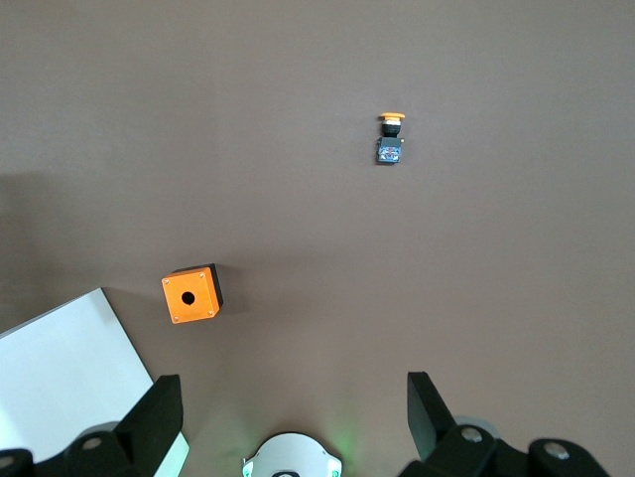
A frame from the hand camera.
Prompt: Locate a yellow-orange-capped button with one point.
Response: (390, 138)

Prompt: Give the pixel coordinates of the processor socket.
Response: can't see any processor socket

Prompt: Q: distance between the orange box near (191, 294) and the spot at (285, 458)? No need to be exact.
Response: 338 mm

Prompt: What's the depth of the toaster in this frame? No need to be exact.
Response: can't see any toaster

